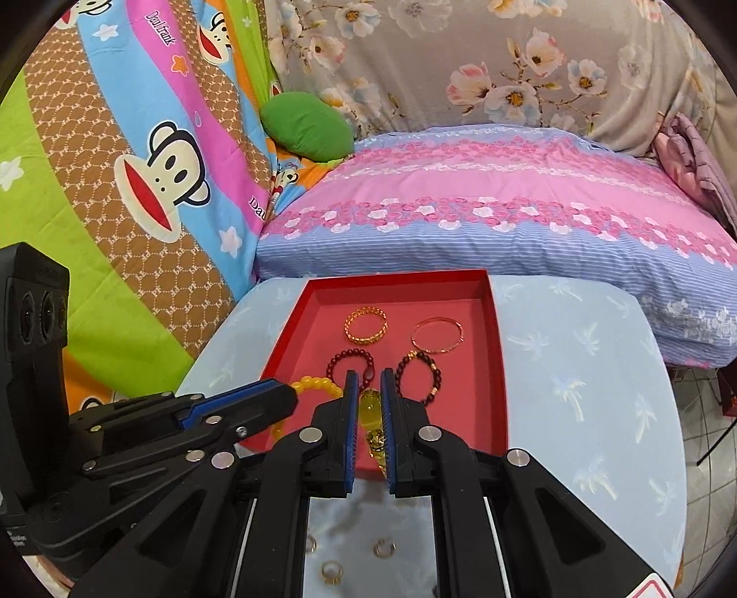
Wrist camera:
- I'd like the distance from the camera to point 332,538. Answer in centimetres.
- 19.0 centimetres.
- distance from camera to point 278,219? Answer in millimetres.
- 624 millimetres.
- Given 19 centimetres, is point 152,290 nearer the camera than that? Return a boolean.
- False
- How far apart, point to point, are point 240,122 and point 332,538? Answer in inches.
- 30.5 inches.
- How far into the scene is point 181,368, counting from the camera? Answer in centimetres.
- 38.2 centimetres.
